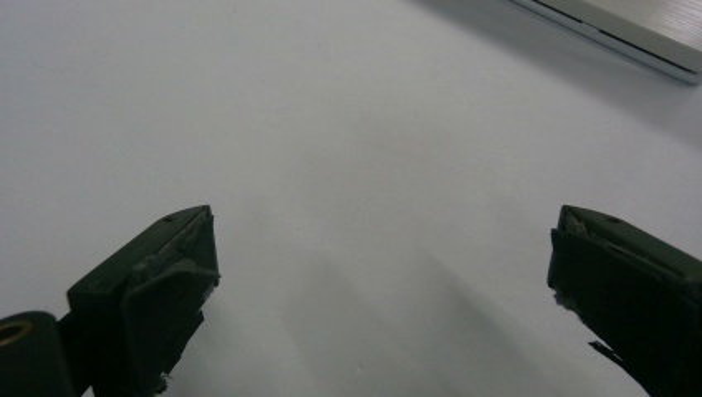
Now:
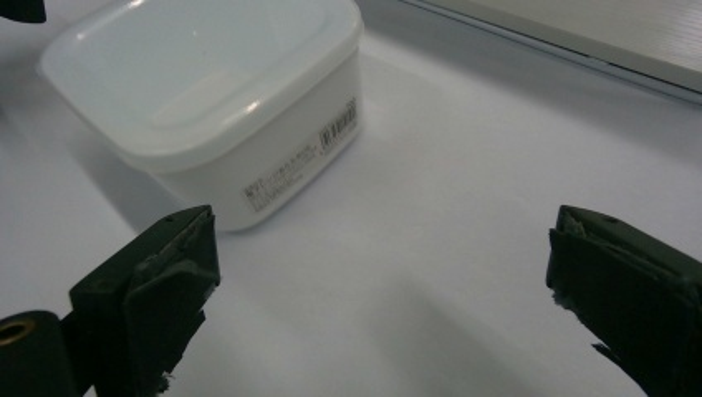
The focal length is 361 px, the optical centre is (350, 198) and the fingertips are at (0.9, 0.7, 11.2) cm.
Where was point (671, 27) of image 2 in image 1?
[661, 1]
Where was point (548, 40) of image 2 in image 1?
[543, 1]
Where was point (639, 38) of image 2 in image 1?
[633, 8]
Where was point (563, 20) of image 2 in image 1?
out of view
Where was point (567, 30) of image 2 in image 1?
out of view
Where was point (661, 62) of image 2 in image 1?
[651, 32]
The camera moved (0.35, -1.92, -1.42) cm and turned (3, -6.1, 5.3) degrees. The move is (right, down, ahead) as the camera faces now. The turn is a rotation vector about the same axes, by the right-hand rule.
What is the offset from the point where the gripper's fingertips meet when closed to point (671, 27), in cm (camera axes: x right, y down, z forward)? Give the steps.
Match in image 1: (661, 1)
Lens distortion: small
Without the rotation = (661, 1) rotated by (-3, 6.1, -5.3) degrees = (702, -25)
Parallax in y = -25 - 27 = -52 px
Pixels from centre = -25 - 198 = -223 px
Depth = (focal length * move down - pixels from centre * move ahead) / parallax = (361 * (-1.92) - (-223) * (-1.42)) / (-52) = (-693.12 - 316.66) / (-52) = -1009.78 / (-52) = 19.4 cm
Right of the camera: about 17.4 cm
Down from the camera: about -9.3 cm
Offset = (right, down, depth) - fingertips = (17.4, -9.3, 19.4) - (0.9, 0.7, 11.2) = (16.5, -10.0, 8.2) cm
Between the fingers? no
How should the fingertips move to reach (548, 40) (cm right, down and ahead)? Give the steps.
Match in image 1: (543, 1)
Lens distortion: small
Without the rotation = (543, 1) rotated by (-3, 6.1, -5.3) degrees = (570, -6)
Parallax in y = -6 - 40 = -46 px
Pixels from centre = -6 - 198 = -204 px
Depth = (focal length * move down - pixels from centre * move ahead) / parallax = (361 * (-1.92) - (-204) * (-1.42)) / (-46) = (-693.12 - 289.68) / (-46) = -982.8 / (-46) = 21.4 cm
Right of the camera: about 11.9 cm
Down from the camera: about -9.5 cm
Offset = (right, down, depth) - fingertips = (11.9, -9.5, 21.4) - (0.9, 0.7, 11.2) = (11.0, -10.2, 10.2) cm
Between the fingers? no
